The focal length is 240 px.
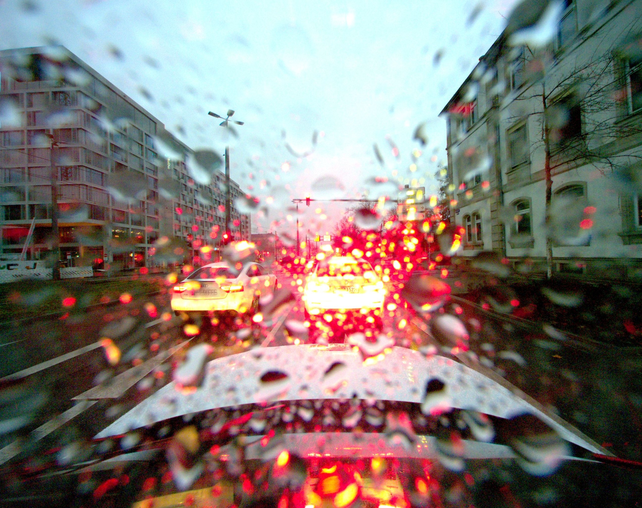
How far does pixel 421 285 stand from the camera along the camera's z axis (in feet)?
34.8

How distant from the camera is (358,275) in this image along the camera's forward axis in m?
5.04

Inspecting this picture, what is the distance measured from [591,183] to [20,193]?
6900 cm

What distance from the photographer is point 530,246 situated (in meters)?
11.5

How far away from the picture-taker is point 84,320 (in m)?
6.10

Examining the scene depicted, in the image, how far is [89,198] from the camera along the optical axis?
134 feet

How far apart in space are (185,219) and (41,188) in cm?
2691

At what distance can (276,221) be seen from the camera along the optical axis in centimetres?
4849

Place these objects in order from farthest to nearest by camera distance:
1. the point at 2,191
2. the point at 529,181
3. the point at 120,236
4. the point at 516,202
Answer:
the point at 2,191, the point at 120,236, the point at 516,202, the point at 529,181

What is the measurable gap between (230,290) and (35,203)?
58705mm

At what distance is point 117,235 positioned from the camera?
20.8 meters

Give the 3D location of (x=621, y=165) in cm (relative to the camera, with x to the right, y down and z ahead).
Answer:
(965, -280, 783)

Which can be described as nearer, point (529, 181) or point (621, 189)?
point (621, 189)

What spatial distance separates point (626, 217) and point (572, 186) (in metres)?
2.35

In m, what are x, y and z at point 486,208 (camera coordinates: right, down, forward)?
(9.63, -2.61, 14.39)

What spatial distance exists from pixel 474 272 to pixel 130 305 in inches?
687

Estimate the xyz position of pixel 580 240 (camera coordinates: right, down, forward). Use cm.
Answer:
(982, -47, 923)

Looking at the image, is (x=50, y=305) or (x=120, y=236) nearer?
(x=50, y=305)

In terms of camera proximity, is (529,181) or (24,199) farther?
(24,199)

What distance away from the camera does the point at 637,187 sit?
7.60 meters

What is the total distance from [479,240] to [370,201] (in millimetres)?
7406

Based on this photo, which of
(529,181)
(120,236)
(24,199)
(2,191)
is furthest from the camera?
(2,191)

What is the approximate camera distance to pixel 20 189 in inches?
1582
